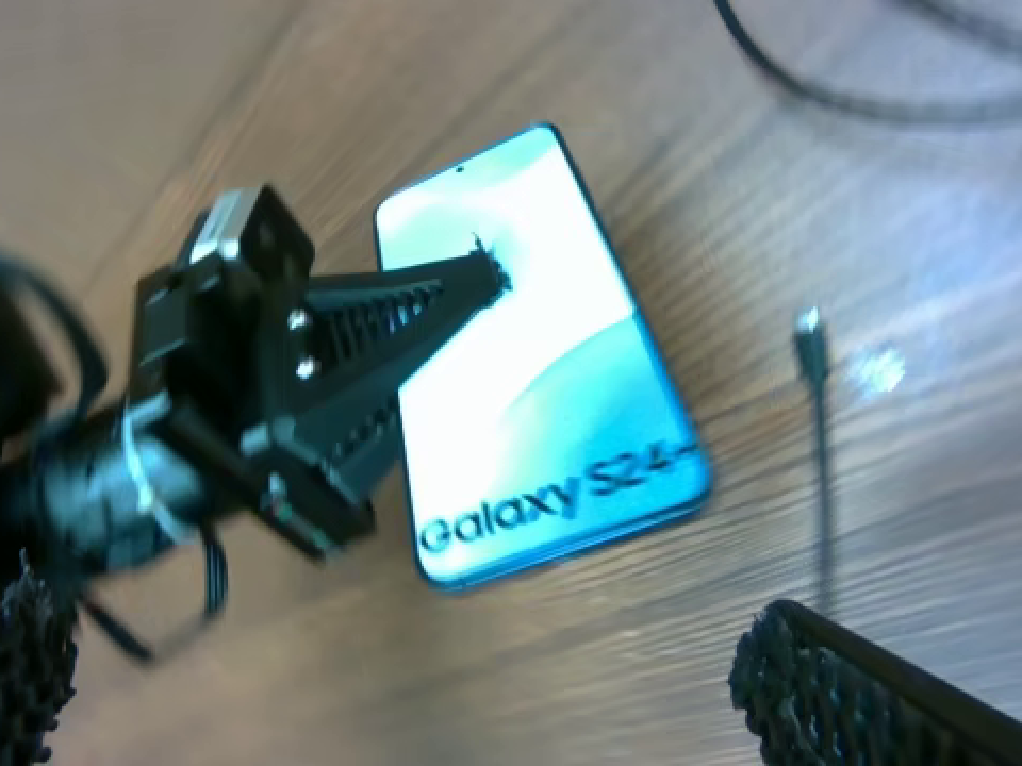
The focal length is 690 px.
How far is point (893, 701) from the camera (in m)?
0.069
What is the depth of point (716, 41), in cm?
31.2
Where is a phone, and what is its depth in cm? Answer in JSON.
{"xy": [558, 464], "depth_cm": 17.6}
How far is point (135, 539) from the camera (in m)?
0.217
